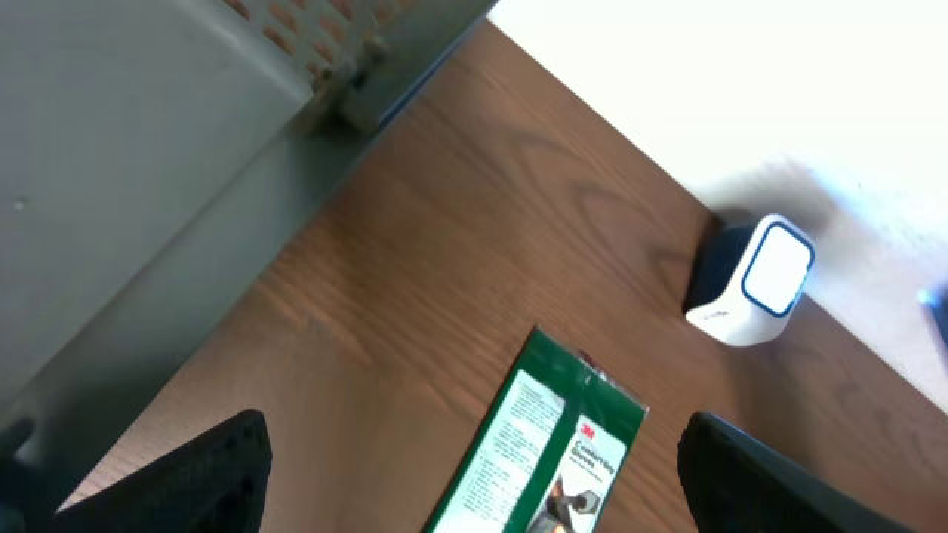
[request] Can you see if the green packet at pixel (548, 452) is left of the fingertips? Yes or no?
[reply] No.
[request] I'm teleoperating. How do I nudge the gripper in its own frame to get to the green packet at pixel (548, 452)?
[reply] Right 6.0 centimeters; down 24.6 centimeters; forward 22.5 centimeters.
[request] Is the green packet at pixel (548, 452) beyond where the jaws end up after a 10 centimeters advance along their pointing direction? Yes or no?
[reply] Yes.
